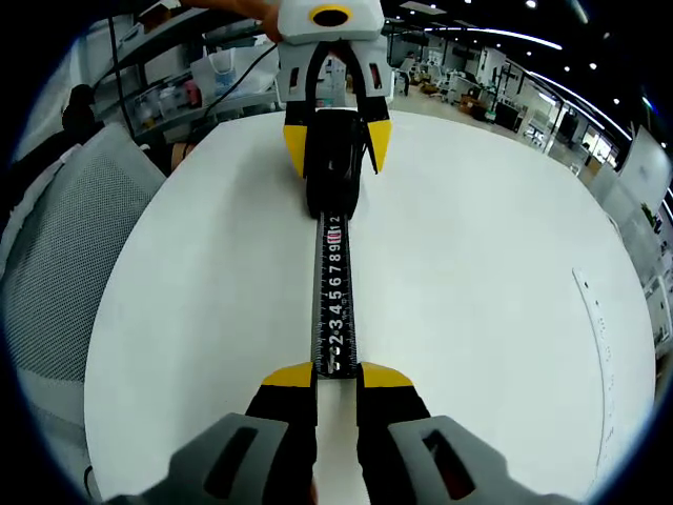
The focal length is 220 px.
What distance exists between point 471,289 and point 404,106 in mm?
3584

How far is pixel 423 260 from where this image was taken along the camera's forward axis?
0.176m

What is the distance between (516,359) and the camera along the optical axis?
123mm

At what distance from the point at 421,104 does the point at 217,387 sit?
4.182 m

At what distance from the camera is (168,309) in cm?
14.0

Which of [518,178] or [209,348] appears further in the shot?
[518,178]

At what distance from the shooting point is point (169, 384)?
0.348ft

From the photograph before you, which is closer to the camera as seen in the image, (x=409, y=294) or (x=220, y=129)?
(x=409, y=294)

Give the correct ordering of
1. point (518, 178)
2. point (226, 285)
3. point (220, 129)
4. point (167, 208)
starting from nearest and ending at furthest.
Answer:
point (226, 285), point (167, 208), point (518, 178), point (220, 129)

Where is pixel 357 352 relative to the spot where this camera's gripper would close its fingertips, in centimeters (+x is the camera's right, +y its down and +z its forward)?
(0.6, -0.2, 0.7)

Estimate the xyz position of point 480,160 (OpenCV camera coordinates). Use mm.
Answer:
(243, -173, 306)

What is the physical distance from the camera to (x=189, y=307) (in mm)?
144

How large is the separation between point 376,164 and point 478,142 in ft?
1.205

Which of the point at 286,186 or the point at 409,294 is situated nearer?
the point at 409,294

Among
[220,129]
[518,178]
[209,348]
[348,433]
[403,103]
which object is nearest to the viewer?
[348,433]

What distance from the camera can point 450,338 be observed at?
0.450ft

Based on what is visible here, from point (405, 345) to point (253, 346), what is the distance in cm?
10.1

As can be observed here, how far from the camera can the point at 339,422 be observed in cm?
10.6

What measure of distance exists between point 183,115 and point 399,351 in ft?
4.152

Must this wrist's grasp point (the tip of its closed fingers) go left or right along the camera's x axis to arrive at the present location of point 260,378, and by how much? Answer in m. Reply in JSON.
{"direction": "left", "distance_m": 0.055}

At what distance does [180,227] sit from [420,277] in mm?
243

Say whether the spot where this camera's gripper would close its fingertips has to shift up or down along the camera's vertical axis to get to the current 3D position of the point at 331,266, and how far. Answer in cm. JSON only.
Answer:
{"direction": "up", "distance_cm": 5.7}

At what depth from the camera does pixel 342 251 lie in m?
0.159

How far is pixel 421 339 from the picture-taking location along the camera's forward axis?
13.8 centimetres

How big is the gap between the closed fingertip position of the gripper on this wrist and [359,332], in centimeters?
2.1

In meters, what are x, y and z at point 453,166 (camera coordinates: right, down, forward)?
(0.166, -0.136, 0.278)

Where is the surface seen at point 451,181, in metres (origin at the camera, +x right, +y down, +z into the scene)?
(0.144, -0.101, 0.252)
